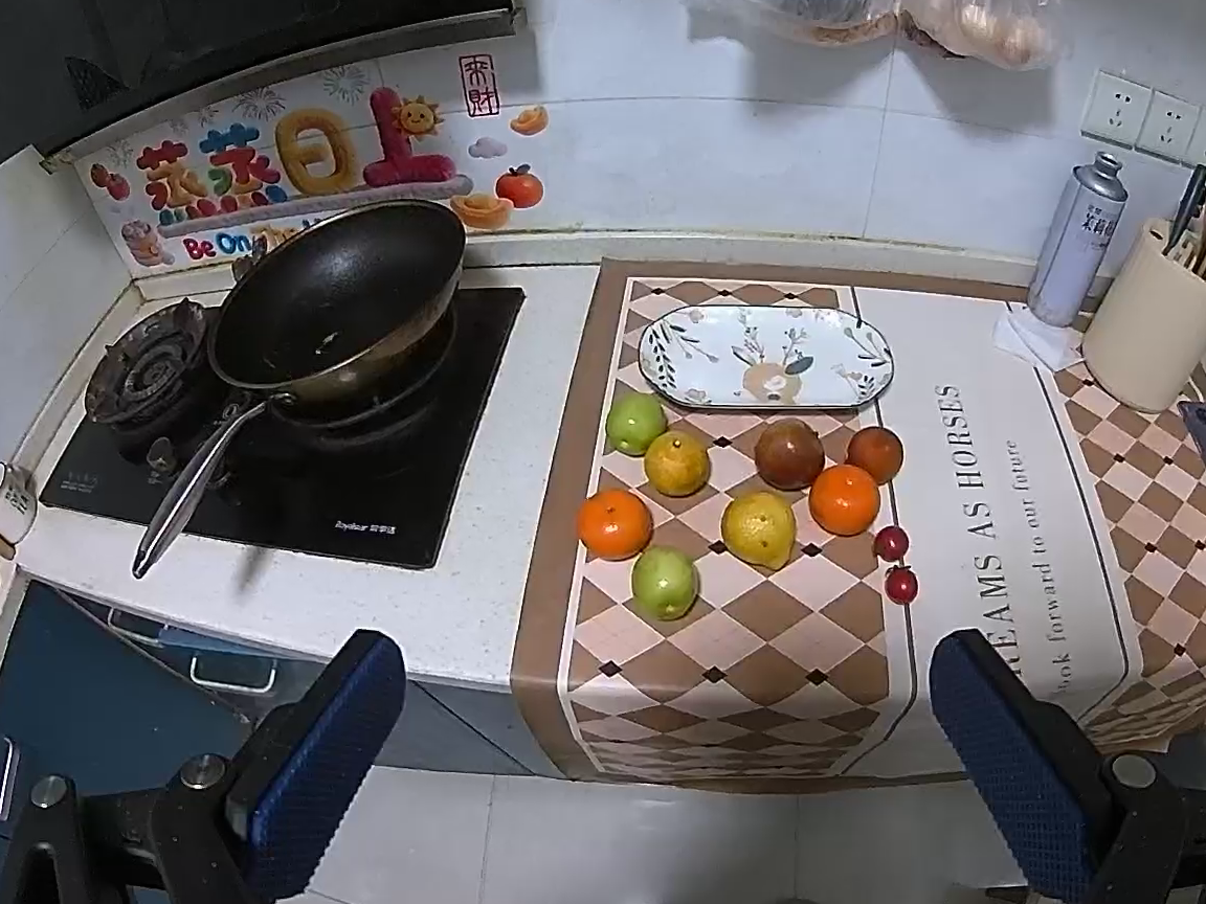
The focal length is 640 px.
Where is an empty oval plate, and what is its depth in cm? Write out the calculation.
Position in the image: (766, 357)
Edge pixels: (637, 357), (893, 359)
Span in pixels = sqrt((893 - 637)^2 + (359 - 357)^2) = 256 px
Actual span ≈ 28.4 cm
Depth = focal length * actual span / span in pixels = 640 * 28.4 / 256 = 71.0 cm
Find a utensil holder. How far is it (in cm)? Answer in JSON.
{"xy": [1158, 325], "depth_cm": 57.2}
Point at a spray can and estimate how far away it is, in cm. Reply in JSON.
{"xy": [1078, 238], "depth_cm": 64.9}
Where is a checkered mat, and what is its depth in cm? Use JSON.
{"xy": [721, 677], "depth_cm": 49.2}
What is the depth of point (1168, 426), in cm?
63.5
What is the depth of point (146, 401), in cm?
67.9
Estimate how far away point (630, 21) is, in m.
0.589
